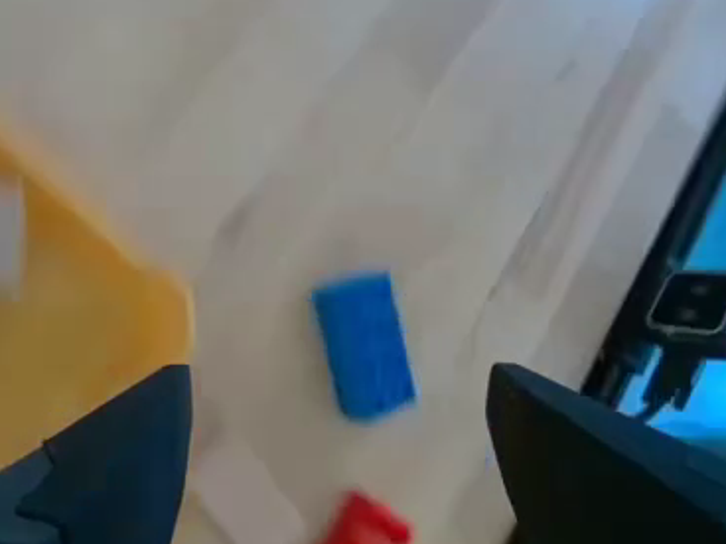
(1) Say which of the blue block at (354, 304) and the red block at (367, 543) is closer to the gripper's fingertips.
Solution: The blue block.
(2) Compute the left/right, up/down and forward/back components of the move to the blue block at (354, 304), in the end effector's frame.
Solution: 2.8 cm right; 5.4 cm down; 17.8 cm forward.
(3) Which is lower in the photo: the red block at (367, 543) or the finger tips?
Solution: The red block at (367, 543).
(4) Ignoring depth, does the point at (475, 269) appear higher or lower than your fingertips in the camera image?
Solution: Higher.
